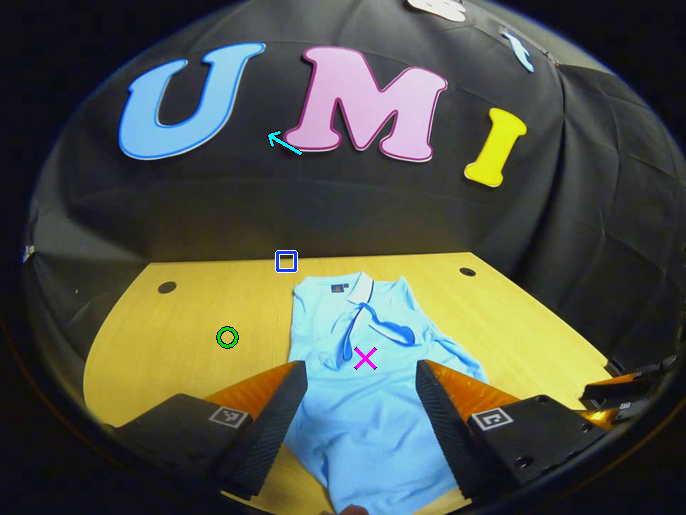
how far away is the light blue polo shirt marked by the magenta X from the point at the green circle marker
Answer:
About 23.3 centimeters.
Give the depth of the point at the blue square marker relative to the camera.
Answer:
About 60.9 centimeters.
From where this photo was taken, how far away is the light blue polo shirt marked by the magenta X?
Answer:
About 32.0 centimeters.
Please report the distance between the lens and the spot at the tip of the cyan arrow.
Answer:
About 38.6 centimeters.
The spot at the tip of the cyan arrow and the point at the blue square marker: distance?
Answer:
About 36.2 centimeters.
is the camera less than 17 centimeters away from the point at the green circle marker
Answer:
No.
